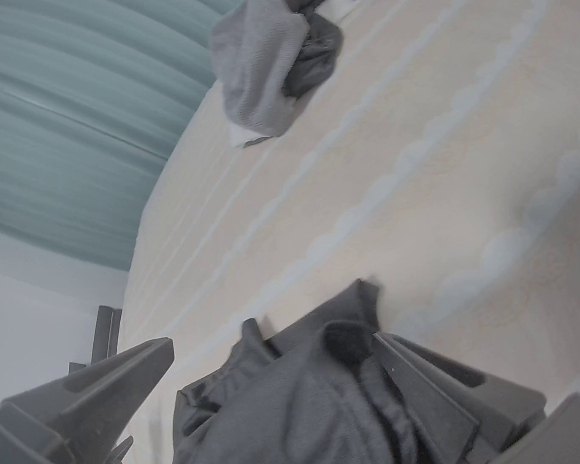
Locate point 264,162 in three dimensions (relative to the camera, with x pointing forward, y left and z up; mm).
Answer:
(258, 31, 85)

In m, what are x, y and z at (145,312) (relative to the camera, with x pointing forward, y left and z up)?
(0.497, 0.390, -0.221)

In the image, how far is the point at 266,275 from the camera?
0.632 feet

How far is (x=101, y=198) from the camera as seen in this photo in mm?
1397

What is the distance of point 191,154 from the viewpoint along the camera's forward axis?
0.642 m

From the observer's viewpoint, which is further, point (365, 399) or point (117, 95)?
point (117, 95)

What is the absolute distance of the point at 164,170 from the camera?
1.128 meters

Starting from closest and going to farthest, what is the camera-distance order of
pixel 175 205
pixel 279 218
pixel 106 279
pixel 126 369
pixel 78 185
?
1. pixel 126 369
2. pixel 279 218
3. pixel 175 205
4. pixel 78 185
5. pixel 106 279

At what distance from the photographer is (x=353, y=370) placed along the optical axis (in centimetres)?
10.3

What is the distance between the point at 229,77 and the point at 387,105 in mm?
195

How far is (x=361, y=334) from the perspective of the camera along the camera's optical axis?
0.345ft

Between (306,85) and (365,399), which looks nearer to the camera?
(365,399)

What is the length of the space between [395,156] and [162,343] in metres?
0.168

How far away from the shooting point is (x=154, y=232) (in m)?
0.695

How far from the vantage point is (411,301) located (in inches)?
4.14

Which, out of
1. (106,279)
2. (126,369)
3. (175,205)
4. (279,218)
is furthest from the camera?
(106,279)

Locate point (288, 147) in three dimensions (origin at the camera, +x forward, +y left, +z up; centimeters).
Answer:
(22.9, 0.0, 9.1)

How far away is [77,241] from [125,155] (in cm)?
121.1

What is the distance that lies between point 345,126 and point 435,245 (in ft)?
0.405

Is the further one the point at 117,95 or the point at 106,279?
the point at 106,279

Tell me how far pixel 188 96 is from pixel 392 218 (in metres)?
1.478

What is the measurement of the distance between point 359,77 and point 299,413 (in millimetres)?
272

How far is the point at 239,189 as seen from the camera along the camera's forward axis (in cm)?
28.4
